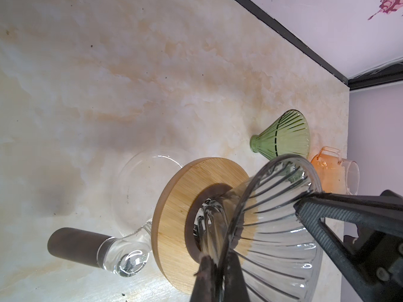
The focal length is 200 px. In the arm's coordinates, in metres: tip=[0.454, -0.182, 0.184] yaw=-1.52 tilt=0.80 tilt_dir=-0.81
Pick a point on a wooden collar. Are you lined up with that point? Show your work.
Wooden collar: pixel (180, 207)
Where the gripper would land, going straight down: (168, 237)
Error right in the image ≈ 0.009 m
Error up in the image ≈ 0.018 m
Image right, in the arm's axes = (cos(yaw), sin(yaw)) = (cos(-1.52), sin(-1.52)) = (0.051, -0.999)
Image up, in the arm's axes = (-sin(yaw), cos(yaw)) = (0.999, 0.051)
Move = error right × image right + error up × image up = 0.009 × (0.051, -0.999) + 0.018 × (0.999, 0.051) = (0.018, -0.008) m
New position = tip + move = (0.454, -0.182) + (0.018, -0.008) = (0.472, -0.190) m
Length of the move = √(0.018² + (-0.008)²) = 0.01970 m
Lined up (within 0.02 m)? 0.01970 < 0.02, so yes
